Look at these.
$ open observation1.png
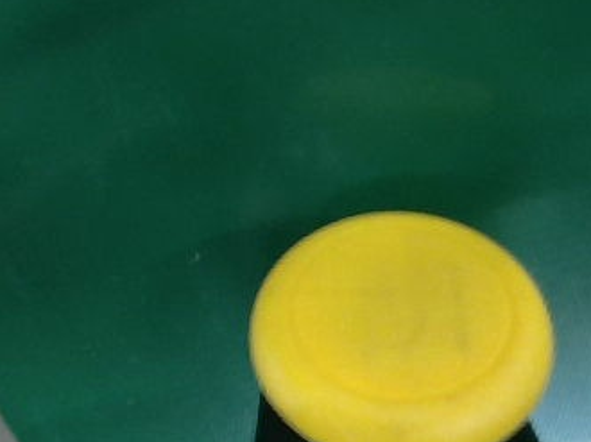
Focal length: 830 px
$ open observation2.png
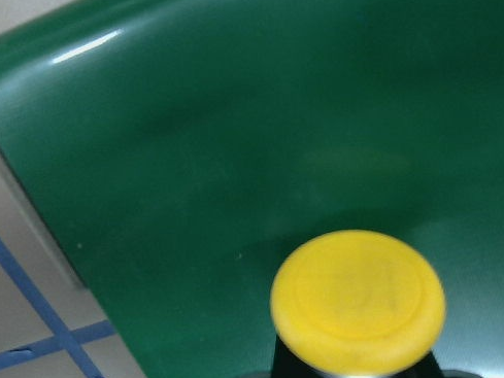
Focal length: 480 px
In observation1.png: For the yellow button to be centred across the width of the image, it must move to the left.
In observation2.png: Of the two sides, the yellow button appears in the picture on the right.
